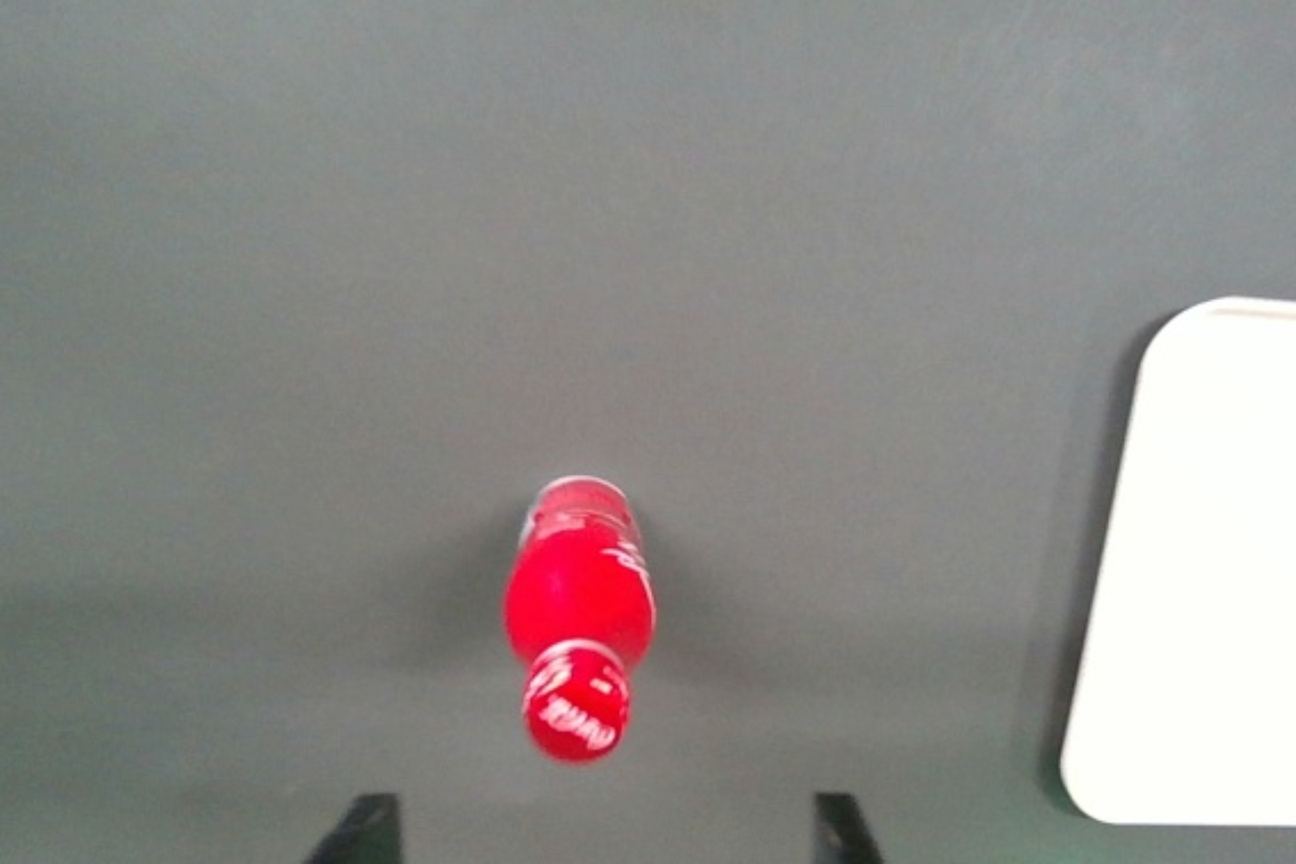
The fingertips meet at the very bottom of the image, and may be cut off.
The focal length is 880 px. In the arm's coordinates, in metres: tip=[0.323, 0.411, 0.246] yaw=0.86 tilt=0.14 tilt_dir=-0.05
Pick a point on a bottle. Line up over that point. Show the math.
Bottle: at (581, 602)
Spot straight below the gripper: (587, 646)
Gap right in the image: about -0.002 m
Gap up in the image: about -0.001 m
Image right, in the arm's axes = (cos(yaw), sin(yaw)) = (cos(0.86), sin(0.86)) = (0.652, 0.758)
Image up, in the arm's axes = (-sin(yaw), cos(yaw)) = (-0.758, 0.652)
Move = gap right * image right + gap up * image up = -0.002 * (0.652, 0.758) + (-0.001) * (-0.758, 0.652) = (-0.001, -0.002) m
New position = tip + move = (0.323, 0.411) + (-0.001, -0.002) = (0.322, 0.409) m
Length of the move = sqrt((-0.001)^2 + (-0.002)^2) = 0.002 m
Lined up already (within 0.02 m)? 0.002 < 0.02, so yes
